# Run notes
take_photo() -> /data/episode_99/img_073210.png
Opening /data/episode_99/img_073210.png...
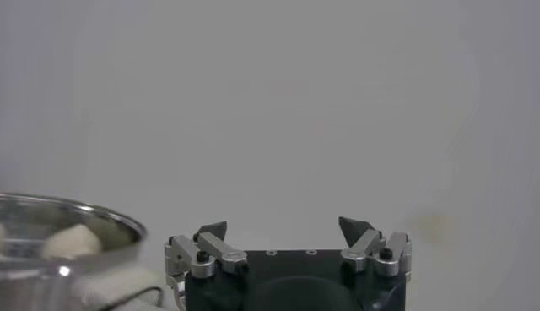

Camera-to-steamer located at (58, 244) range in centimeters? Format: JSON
{"value_cm": 40.1}
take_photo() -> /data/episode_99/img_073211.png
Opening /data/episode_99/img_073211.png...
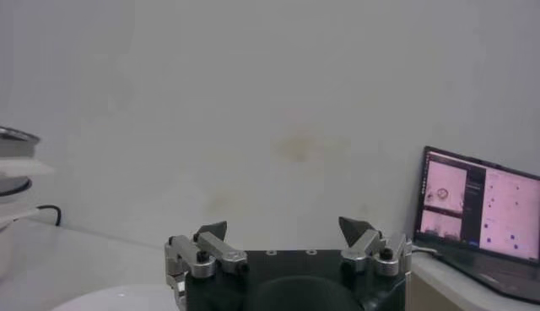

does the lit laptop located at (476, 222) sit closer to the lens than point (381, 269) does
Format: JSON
{"value": false}
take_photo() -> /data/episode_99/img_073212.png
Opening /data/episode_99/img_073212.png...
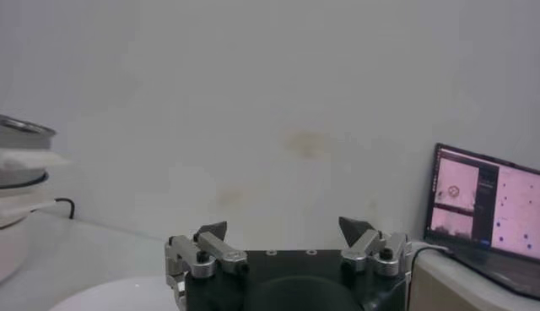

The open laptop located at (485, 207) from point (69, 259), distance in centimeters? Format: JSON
{"value_cm": 94.5}
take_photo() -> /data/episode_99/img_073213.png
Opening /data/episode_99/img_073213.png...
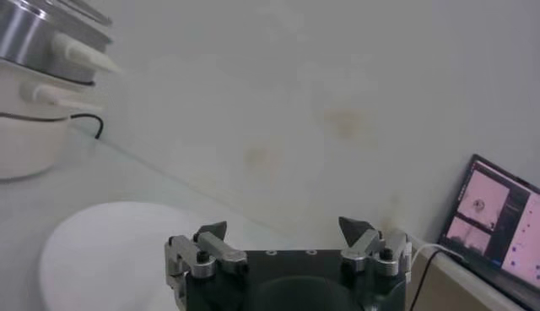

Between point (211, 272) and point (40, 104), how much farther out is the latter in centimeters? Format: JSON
{"value_cm": 17.9}
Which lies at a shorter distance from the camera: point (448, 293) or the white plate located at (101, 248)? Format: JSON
{"value": "white plate located at (101, 248)"}
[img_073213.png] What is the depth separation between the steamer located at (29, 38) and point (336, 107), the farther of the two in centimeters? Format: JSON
{"value_cm": 39.1}
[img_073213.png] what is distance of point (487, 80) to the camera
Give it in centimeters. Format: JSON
{"value_cm": 69.0}
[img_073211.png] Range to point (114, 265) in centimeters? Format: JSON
{"value_cm": 54.2}
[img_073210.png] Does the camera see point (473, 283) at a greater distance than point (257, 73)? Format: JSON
{"value": false}
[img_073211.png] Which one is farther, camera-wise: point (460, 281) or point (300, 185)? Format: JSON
{"value": "point (300, 185)"}
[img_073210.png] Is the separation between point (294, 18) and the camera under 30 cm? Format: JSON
{"value": false}
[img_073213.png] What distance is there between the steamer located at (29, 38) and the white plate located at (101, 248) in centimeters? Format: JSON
{"value_cm": 23.6}
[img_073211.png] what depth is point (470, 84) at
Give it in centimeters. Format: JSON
{"value_cm": 75.1}
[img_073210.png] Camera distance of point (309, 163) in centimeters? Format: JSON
{"value_cm": 59.6}
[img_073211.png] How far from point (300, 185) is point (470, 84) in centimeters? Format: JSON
{"value_cm": 54.3}
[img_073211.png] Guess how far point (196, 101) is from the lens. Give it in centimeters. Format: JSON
{"value_cm": 68.2}
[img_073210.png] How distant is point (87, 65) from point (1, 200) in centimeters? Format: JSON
{"value_cm": 51.1}
